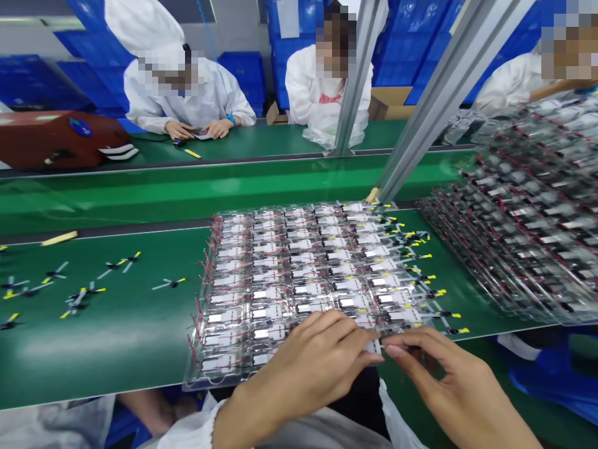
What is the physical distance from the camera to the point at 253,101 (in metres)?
2.789

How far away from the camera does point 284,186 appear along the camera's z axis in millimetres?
1168

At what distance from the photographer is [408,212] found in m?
0.494

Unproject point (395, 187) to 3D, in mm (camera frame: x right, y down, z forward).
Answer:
(207, -105, 420)

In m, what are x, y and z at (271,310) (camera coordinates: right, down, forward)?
(-0.037, 0.153, 0.260)

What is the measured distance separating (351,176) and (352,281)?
83.1cm

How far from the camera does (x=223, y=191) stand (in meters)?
1.035

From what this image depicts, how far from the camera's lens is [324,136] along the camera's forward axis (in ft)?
2.358

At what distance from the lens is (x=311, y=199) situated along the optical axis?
0.964 meters

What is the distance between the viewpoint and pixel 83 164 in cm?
61.8

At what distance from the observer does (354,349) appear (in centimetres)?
18.2

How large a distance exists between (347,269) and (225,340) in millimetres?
203

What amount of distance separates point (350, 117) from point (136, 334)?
2.633 ft

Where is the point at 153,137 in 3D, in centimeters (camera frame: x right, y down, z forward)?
(-58.4, -46.3, 80.5)

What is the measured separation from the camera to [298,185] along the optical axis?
118.5 centimetres
